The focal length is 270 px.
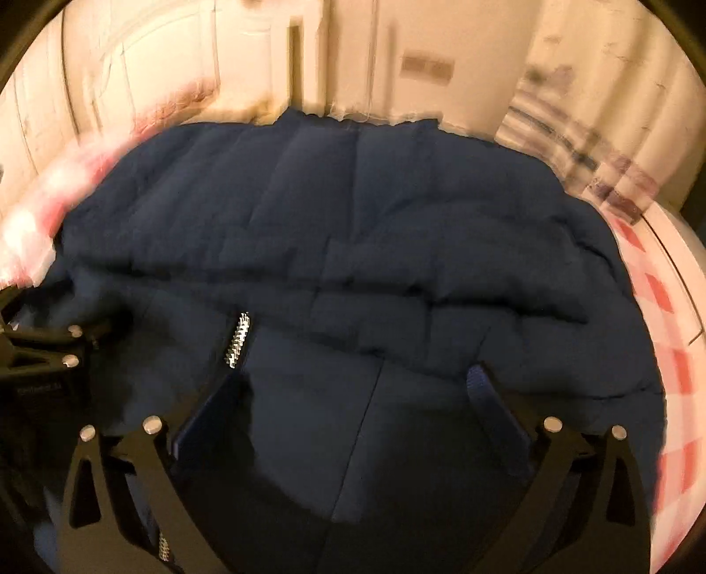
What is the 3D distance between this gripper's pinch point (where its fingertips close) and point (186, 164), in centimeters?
18.0

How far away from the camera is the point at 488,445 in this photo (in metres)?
0.090

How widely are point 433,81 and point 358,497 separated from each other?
103.8cm

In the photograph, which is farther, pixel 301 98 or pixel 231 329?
pixel 301 98

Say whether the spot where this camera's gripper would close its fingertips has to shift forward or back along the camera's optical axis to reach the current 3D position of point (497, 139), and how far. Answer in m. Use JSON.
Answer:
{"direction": "forward", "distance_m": 0.419}

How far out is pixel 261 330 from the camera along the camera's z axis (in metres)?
0.123

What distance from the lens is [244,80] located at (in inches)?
28.42

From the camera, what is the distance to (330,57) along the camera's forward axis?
672 millimetres

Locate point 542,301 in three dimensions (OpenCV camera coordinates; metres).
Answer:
(0.089, 0.004, 0.107)

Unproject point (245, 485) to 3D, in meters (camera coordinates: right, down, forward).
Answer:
(-0.042, 0.075, 0.081)

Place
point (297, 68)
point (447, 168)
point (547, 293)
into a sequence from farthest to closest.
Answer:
point (297, 68) > point (447, 168) > point (547, 293)

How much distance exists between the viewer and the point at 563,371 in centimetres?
9.8

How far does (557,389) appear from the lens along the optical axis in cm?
9.6

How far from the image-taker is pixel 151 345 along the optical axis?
11.4cm

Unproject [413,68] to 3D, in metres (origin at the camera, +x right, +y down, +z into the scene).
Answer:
(0.199, -0.749, 0.673)

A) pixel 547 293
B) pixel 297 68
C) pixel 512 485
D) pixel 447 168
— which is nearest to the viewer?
pixel 512 485

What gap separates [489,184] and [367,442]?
0.137 metres

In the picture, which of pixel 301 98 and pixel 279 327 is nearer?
pixel 279 327

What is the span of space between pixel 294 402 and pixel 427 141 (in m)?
0.158

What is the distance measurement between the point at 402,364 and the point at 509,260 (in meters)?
0.066

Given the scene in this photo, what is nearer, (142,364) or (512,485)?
(512,485)

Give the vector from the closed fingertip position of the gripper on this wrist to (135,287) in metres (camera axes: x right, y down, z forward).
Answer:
(-0.141, -0.040, 0.005)

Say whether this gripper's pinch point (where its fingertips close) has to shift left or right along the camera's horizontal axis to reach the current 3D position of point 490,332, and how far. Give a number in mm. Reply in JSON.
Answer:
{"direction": "right", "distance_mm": 59}

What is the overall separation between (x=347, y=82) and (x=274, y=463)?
1.027 meters

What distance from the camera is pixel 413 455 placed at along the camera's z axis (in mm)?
90

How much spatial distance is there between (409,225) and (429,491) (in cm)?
11.2

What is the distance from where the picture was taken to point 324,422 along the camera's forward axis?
9.8 cm
